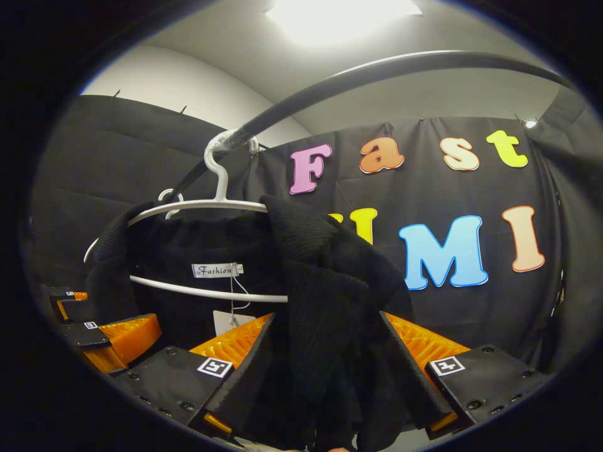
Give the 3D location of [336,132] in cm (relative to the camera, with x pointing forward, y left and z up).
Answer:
(105.6, -19.1, 62.4)

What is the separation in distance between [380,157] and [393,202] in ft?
0.93

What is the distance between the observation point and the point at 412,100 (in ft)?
5.53

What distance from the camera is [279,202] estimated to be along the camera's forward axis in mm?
175

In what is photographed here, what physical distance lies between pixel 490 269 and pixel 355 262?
675 mm

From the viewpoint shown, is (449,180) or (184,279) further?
(449,180)

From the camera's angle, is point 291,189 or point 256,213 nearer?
point 256,213

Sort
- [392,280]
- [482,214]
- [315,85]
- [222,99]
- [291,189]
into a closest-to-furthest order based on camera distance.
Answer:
[315,85] < [392,280] < [482,214] < [291,189] < [222,99]

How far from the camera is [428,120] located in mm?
765

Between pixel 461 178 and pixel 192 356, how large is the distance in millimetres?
915

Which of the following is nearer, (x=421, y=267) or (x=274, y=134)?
(x=421, y=267)

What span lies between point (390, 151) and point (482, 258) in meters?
0.68

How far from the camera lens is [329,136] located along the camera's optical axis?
3.530 feet

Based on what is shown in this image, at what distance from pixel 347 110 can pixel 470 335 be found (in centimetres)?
274.8

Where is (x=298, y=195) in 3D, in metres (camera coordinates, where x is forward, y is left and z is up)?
(1.064, 0.017, 0.184)

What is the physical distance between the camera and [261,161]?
4.290 feet

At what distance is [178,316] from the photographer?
16.9 centimetres

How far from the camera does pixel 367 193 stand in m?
0.85

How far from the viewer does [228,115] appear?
1757 millimetres

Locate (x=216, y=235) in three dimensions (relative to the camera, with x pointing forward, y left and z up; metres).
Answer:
(0.195, 0.088, -0.011)

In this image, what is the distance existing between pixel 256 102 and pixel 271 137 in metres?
0.60

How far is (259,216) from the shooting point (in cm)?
19.0

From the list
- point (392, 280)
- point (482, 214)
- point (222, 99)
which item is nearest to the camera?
point (392, 280)
